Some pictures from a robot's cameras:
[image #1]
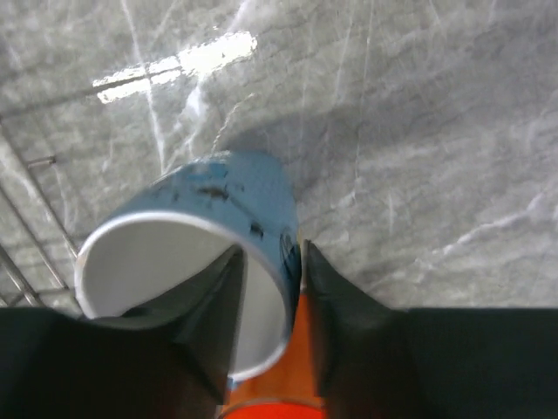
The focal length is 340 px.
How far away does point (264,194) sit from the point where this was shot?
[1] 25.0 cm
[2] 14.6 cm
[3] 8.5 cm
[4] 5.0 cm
[2] 14.6 cm
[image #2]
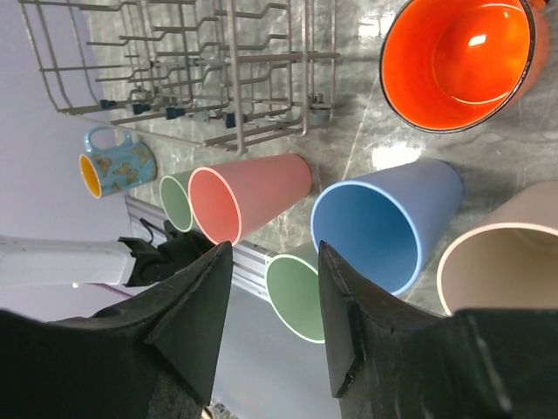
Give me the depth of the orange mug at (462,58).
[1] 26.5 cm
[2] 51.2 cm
[1] 26.5 cm
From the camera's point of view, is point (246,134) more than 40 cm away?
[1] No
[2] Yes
[1] No
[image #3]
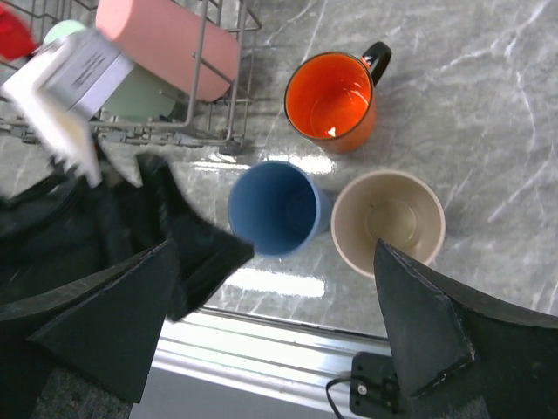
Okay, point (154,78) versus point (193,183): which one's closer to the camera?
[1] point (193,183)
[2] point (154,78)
[2] point (154,78)
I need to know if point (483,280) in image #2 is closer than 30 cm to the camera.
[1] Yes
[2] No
[1] Yes
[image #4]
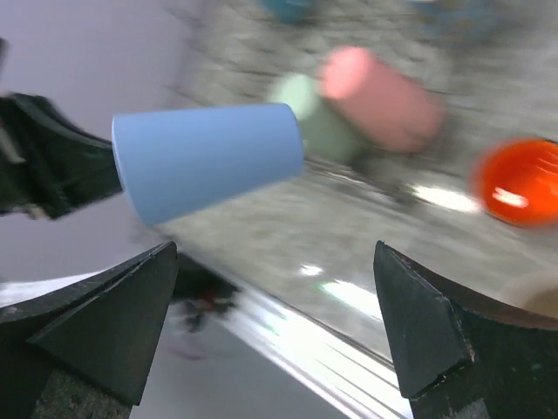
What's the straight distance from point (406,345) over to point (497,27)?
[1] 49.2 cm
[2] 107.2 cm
[1] 49.2 cm
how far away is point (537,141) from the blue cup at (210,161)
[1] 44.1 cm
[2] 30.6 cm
[2] 30.6 cm
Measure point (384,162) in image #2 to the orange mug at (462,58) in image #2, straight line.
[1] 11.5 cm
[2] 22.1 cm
[1] 11.5 cm
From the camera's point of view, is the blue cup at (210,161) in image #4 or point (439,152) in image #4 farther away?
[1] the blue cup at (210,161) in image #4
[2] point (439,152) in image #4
[2] point (439,152) in image #4
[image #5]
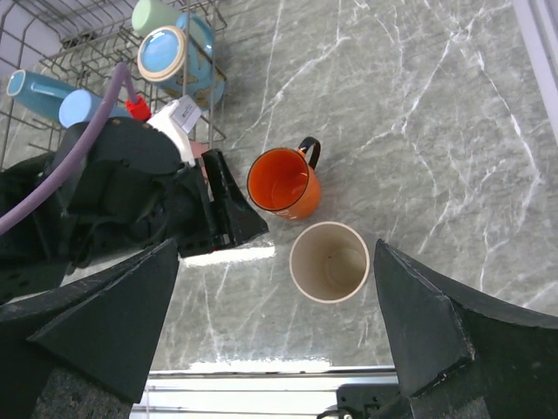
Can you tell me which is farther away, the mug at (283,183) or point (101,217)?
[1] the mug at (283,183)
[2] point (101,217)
[1] the mug at (283,183)
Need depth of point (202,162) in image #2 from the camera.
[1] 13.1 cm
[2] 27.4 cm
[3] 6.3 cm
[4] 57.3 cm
[4] 57.3 cm
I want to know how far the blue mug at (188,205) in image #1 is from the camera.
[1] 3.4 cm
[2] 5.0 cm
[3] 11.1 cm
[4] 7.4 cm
[3] 11.1 cm
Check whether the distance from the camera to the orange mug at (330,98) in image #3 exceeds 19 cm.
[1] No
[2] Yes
[2] Yes
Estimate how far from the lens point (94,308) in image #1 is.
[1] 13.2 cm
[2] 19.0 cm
[1] 13.2 cm
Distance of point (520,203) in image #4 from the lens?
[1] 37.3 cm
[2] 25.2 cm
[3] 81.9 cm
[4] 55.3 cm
[1] 37.3 cm
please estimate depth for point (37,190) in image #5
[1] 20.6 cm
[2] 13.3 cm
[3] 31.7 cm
[1] 20.6 cm
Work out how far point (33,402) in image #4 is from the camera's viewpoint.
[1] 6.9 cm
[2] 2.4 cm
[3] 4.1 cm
[1] 6.9 cm
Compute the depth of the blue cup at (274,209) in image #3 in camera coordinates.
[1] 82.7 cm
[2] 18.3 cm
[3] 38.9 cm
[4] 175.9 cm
[3] 38.9 cm
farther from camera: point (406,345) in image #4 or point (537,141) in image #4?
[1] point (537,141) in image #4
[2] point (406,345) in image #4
[1] point (537,141) in image #4
